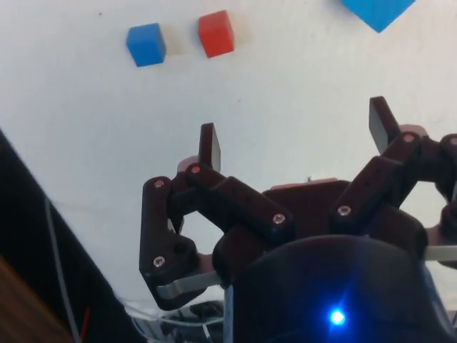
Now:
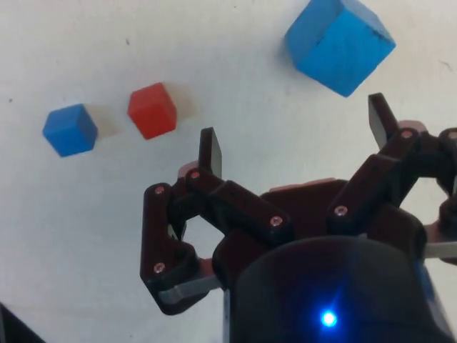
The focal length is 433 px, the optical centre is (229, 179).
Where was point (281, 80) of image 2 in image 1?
[324, 18]
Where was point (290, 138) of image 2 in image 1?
[324, 72]
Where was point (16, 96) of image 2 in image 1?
[105, 11]
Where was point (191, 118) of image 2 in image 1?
[244, 46]
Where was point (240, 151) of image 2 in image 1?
[280, 80]
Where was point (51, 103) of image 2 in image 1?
[132, 20]
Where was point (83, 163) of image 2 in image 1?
[149, 78]
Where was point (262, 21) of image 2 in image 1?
out of view
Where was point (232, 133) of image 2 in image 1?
[276, 63]
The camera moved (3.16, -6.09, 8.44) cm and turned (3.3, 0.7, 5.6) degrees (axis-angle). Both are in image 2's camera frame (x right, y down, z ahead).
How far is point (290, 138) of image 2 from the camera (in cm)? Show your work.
In image 1: (324, 72)
Lens distortion: small
Corrected for the turn = (324, 72) rotated by (-3.3, -0.7, -5.6) degrees = (308, 90)
Parallax in y = 90 - 138 = -48 px
Pixels from centre = 90 - 179 = -89 px
Depth = (focal length × move down - pixels from centre × move ahead) / parallax = (433 × (-6.09) - (-89) × 8.44) / (-48) = (-2636.97 - (-751.16)) / (-48) = -1885.81 / (-48) = 39.3 cm
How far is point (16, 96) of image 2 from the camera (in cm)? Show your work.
In image 1: (105, 11)
Lens distortion: small
Corrected for the turn = (105, 11) rotated by (-3.3, -0.7, -5.6) degrees = (87, 51)
Parallax in x = 87 - 16 = 71 px
Pixels from centre = 87 - 229 = -142 px
Depth = (focal length × move right - pixels from centre × move ahead) / parallax = (433 × 3.16 - (-142) × 8.44) / 71 = (1368.28 - (-1198.48)) / 71 = 2566.76 / 71 = 36.2 cm
